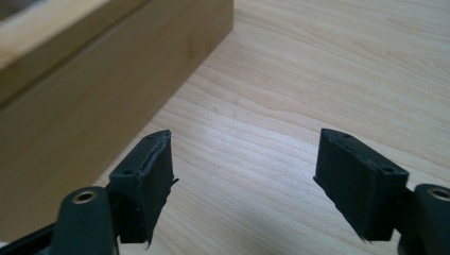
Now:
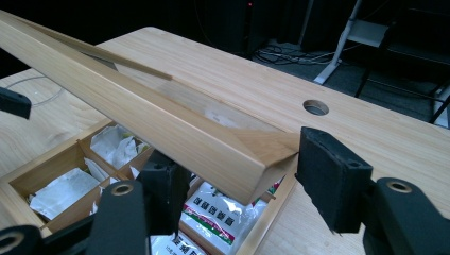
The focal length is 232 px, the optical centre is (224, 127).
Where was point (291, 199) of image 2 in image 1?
[225, 39]
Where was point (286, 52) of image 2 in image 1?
out of view
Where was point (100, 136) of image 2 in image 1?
out of view
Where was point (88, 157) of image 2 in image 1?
out of view
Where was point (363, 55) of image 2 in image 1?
out of view
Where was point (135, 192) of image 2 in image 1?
on the gripper
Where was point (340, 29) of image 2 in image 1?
out of view
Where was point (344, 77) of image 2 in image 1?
out of view
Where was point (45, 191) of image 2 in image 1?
out of view
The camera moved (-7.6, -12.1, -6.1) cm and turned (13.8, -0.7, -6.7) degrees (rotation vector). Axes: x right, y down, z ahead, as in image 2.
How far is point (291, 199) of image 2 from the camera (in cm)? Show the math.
Same point in image 1: (225, 39)
Lens distortion: small
Without the rotation = (225, 39) rotated by (-13.8, 0.7, 6.7) degrees = (234, 99)
Shift in y = 99 - 199 = -100 px
Pixels from centre = 99 - 127 = -28 px
Depth = (focal length * move down - pixels from centre * move ahead) / shift = (232 * (-12.1) - (-28) * (-6.1)) / (-100) = (-2807.2 - 170.8) / (-100) = -2978 / (-100) = 29.8 cm
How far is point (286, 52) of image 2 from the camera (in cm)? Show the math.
Same point in image 1: out of view, so can't triangulate
Depth by eye ~ 215.3 cm
